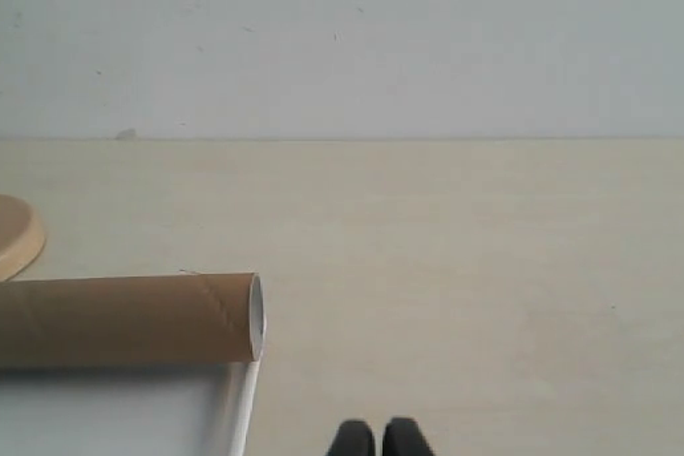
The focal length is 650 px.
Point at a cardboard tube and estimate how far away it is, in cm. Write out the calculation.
Location: (183, 318)
Opposite edges: (110, 278), (113, 364)
Apparent size = sqrt((113 - 110)**2 + (364 - 278)**2) = 86 px
Real size ~ 4.7 cm
Distance = focal length * real size / apparent size = 650 * 4.7 / 86 = 35.5 cm
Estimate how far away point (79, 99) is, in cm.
62.8
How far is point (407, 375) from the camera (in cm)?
38.7
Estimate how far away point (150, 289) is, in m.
0.352
